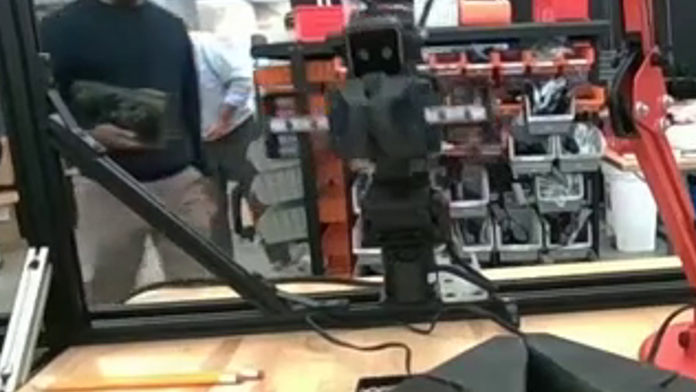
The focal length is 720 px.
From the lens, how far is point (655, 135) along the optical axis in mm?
424

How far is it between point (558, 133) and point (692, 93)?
7.265ft

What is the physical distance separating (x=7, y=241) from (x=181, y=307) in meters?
4.173

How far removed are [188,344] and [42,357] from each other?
0.471 feet

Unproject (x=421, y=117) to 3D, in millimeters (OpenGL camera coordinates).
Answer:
(59, 60, -552)

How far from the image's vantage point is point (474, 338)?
688 millimetres

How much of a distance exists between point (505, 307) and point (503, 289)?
56mm

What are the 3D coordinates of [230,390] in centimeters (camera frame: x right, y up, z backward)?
(-10.0, -17.0, -63.0)

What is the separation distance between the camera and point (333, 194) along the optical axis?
2.677 metres

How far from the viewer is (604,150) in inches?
88.54

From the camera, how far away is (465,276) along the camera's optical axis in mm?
760

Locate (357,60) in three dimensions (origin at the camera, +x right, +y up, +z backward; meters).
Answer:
(0.011, 0.109, -0.590)

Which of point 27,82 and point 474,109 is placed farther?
point 27,82

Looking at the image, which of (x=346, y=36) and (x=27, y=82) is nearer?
(x=346, y=36)

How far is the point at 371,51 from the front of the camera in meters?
0.586

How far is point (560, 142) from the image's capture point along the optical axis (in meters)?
2.230

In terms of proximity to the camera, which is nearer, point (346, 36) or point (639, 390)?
point (639, 390)

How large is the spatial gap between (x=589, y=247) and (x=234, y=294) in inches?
67.22

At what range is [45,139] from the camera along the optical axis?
2.468ft

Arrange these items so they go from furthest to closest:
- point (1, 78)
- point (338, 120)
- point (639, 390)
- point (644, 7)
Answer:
1. point (1, 78)
2. point (338, 120)
3. point (644, 7)
4. point (639, 390)

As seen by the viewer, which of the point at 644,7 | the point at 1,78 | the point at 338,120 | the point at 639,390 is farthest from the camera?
the point at 1,78

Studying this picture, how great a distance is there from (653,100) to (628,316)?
35.7 centimetres

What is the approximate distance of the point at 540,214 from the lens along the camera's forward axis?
89.06 inches
